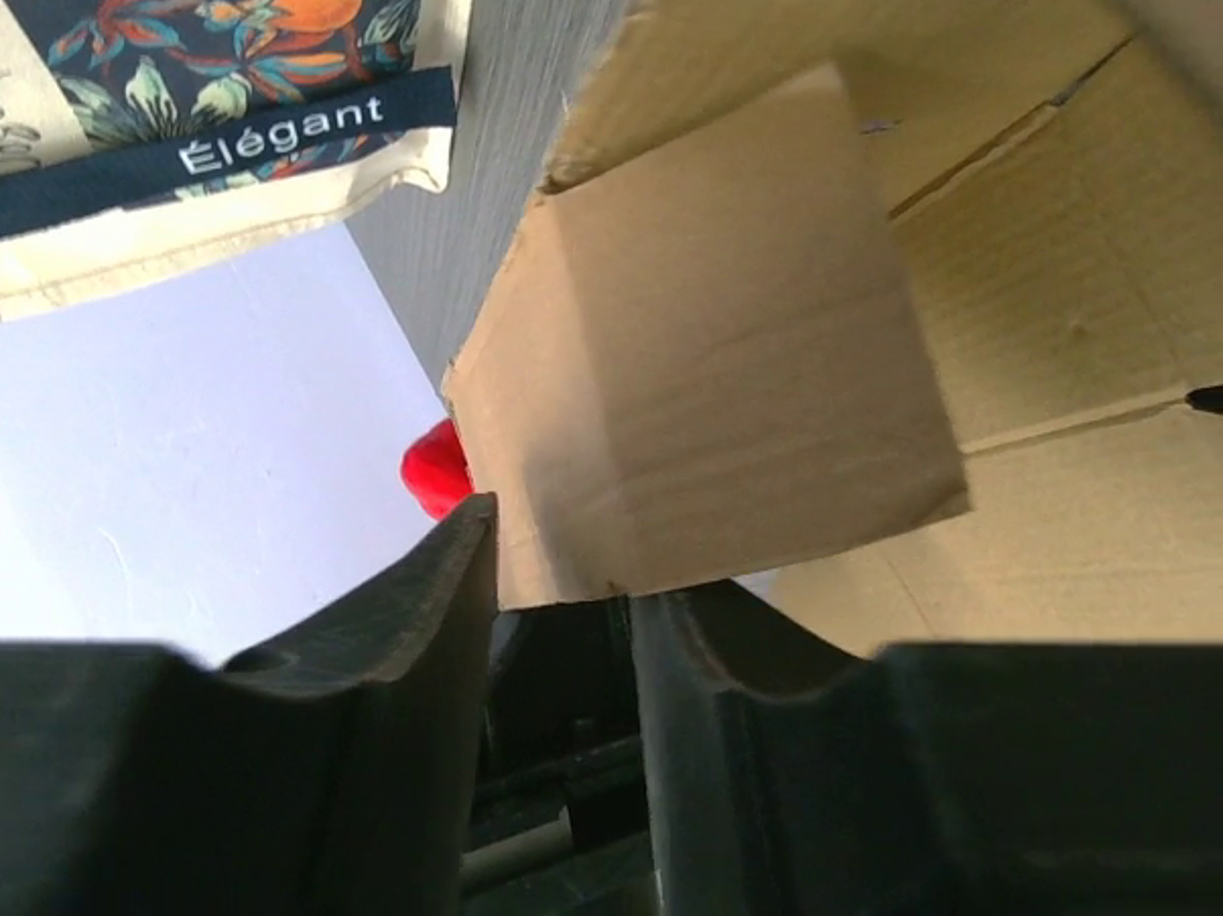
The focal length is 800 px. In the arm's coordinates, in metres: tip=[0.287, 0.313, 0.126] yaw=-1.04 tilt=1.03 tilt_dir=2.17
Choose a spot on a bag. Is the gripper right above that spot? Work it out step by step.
Bag: at (151, 108)
Going straight down, the gripper lands at: (967, 315)
Error right in the picture ≈ -0.256 m
Error up in the picture ≈ -0.040 m, ignoring height (the point only appears above the landing spot because of the viewpoint)
Picture right, in the arm's axes = (cos(yaw), sin(yaw)) = (cos(-1.04), sin(-1.04)) = (0.506, -0.862)
Picture up, in the arm's axes = (-sin(yaw), cos(yaw)) = (0.862, 0.506)
Move = error right × picture right + error up × picture up = -0.256 × (0.506, -0.862) + (-0.040) × (0.862, 0.506) = (-0.164, 0.200) m
Goal = tip + move = (0.287, 0.313) + (-0.164, 0.200) = (0.123, 0.513) m
Length of the move = √((-0.164)² + 0.200²) = 0.259 m
Lined up (within 0.02 m)? 0.259 ≥ 0.02, so no
